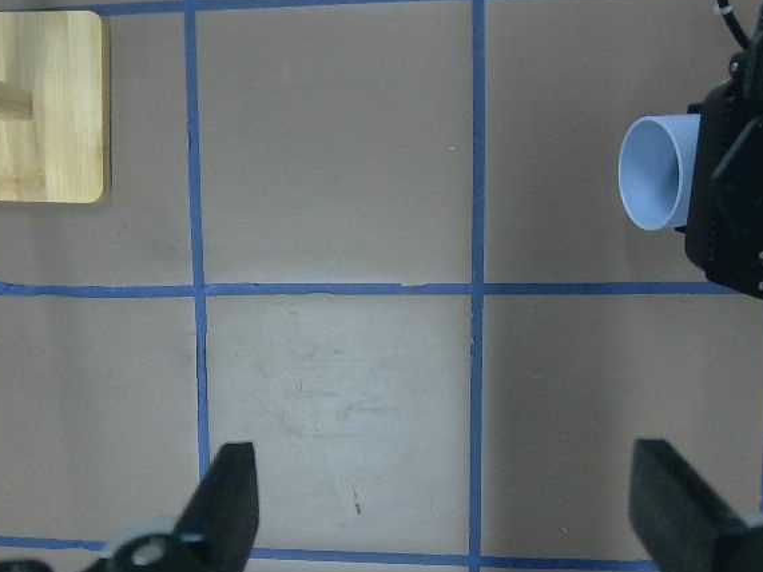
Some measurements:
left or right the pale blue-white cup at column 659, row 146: Right.
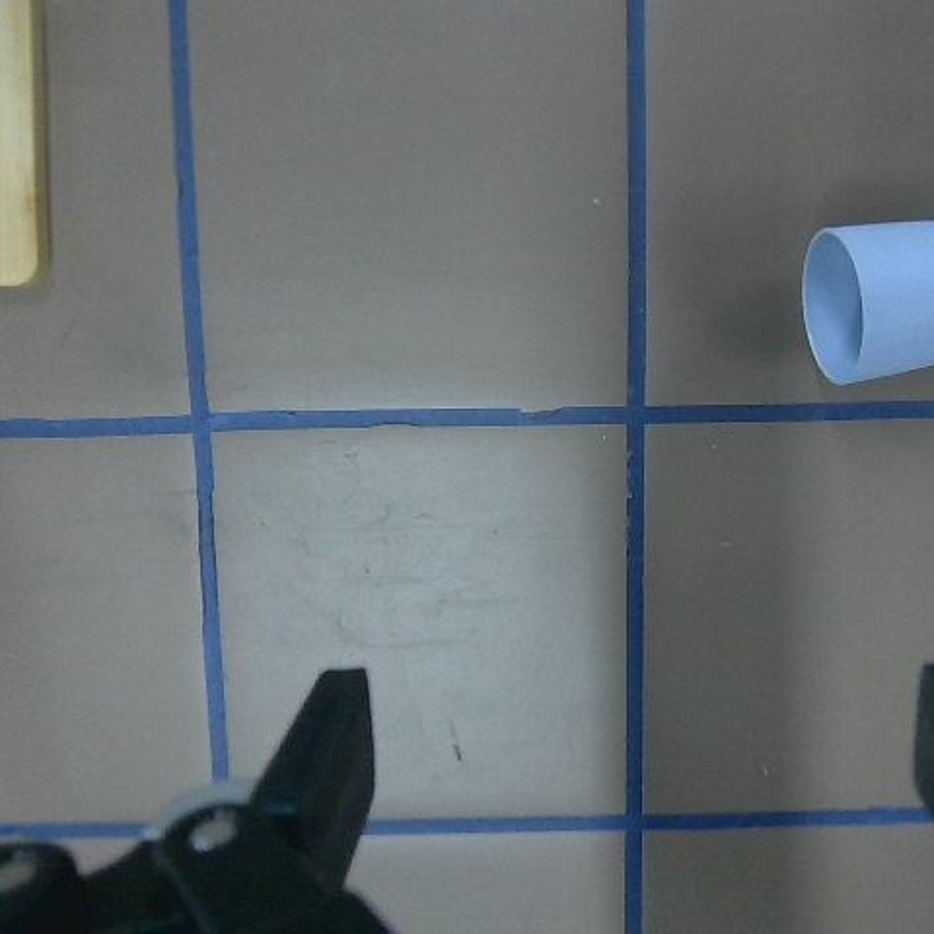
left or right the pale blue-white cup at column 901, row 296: Right.
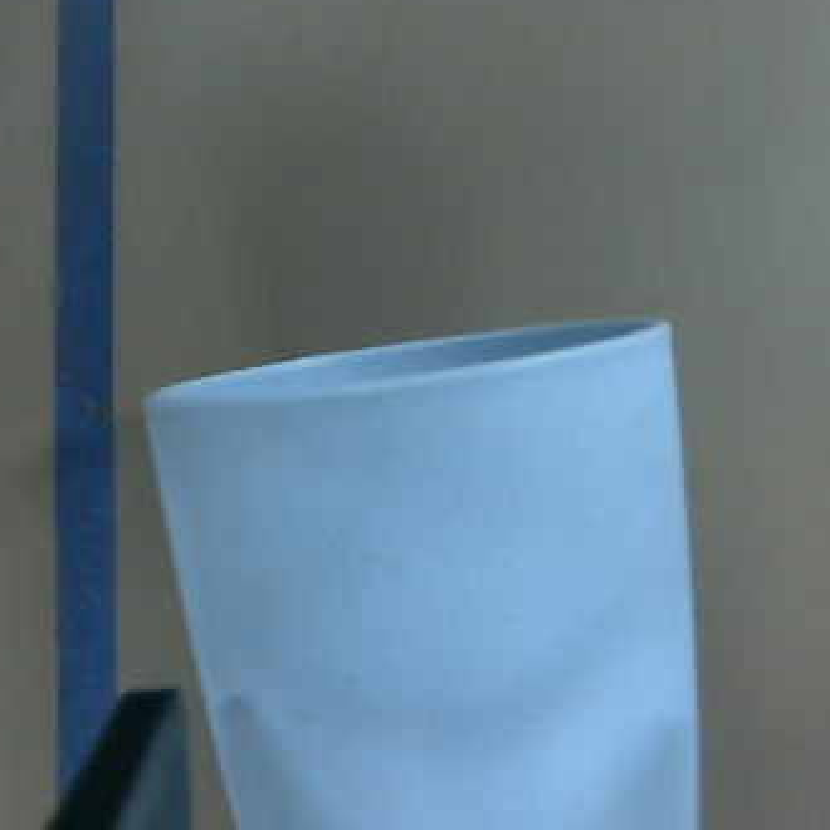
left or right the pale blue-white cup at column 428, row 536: Left.
